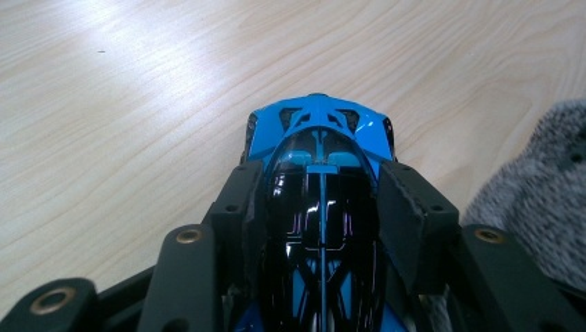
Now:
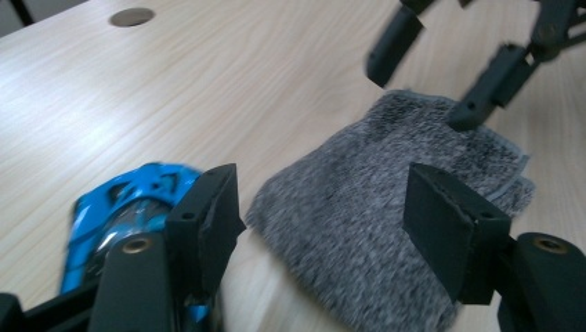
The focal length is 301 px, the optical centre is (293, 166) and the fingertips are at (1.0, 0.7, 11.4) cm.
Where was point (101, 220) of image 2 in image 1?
[277, 140]
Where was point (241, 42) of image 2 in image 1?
out of view
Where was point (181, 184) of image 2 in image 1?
[362, 124]
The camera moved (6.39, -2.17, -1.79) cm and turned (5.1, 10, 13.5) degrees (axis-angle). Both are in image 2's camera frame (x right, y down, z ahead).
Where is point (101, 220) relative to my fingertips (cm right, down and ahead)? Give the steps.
Same point in image 1: (277, 140)
Lens distortion: small
Corrected for the turn = (277, 140) rotated by (-5.1, -10, -13.5) degrees = (221, 177)
Disparity in x = 221 - 101 = 120 px
Pixels from centre = 221 - 293 = -72 px
Depth = (focal length * move right - pixels from centre * move ahead) / disparity = (301 * 6.39 - (-72) * (-1.79)) / 120 = (1923.39 - 128.88) / 120 = 1794.51 / 120 = 15.0 cm
Right of the camera = (x - centre x) * depth / focal length = (101 - 293) * 15.0 / 301 = -9.6 cm
Down from the camera = (y - centre y) * depth / focal length = (220 - 166) * 15.0 / 301 = 2.7 cm
From the fingertips = (right, down, depth) - fingertips = (-9.6, 2.7, 15.0) - (1.0, 0.7, 11.4) = (-10.6, 2.0, 3.6) cm
Between the fingers? no
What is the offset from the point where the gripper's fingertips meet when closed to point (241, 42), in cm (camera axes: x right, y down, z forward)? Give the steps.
Same point in image 1: out of view, so can't triangulate
Depth ≈ 30.3 cm
Right of the camera = (x - centre x) * depth / focal length = (241 - 293) * 30.3 / 301 = -5.2 cm
Down from the camera = (y - centre y) * depth / focal length = (42 - 166) * 30.3 / 301 = -12.5 cm
From the fingertips = (right, down, depth) - fingertips = (-5.2, -12.5, 30.3) - (1.0, 0.7, 11.4) = (-6.2, -13.2, 18.9) cm
Between the fingers? no
